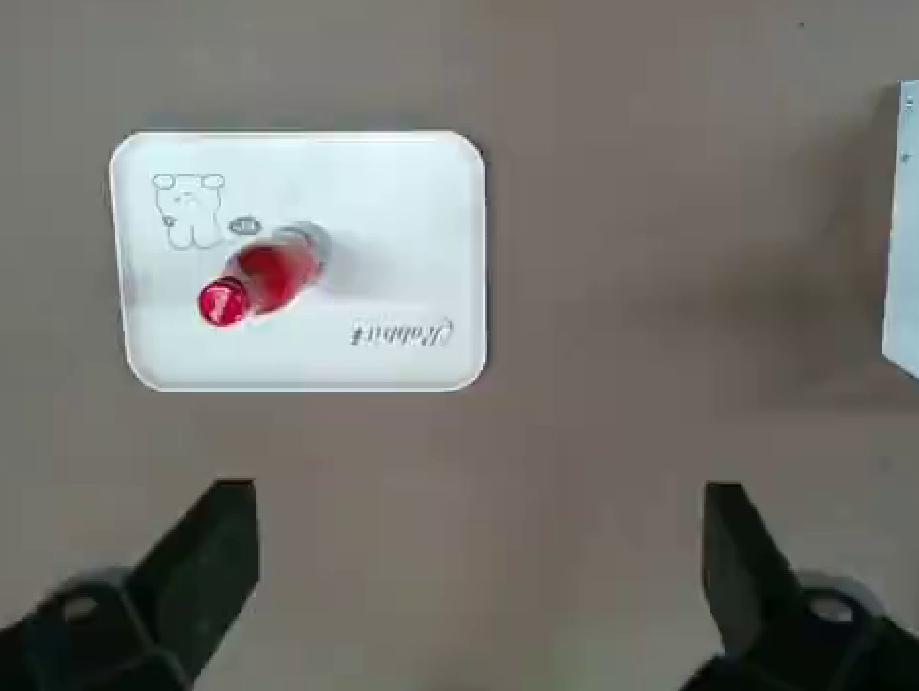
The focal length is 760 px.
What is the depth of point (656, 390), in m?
0.667
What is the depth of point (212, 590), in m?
0.121
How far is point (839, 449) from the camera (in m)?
0.680
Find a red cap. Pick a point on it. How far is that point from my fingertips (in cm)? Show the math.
Where the fingertips would meet: at (485, 494), depth ≈ 15.6 cm
Red cap: at (223, 300), depth ≈ 46.2 cm
Ahead = object depth − fingertip depth = 46.2 − 15.6 = 30.6 cm
Right of the fingertips ≈ -17.6 cm
Down from the fingertips ≈ -1.8 cm
Distance = √(ahead² + right² + down²) = √(30.6² + (-17.6)² + (-1.8)²) = 35.3 cm
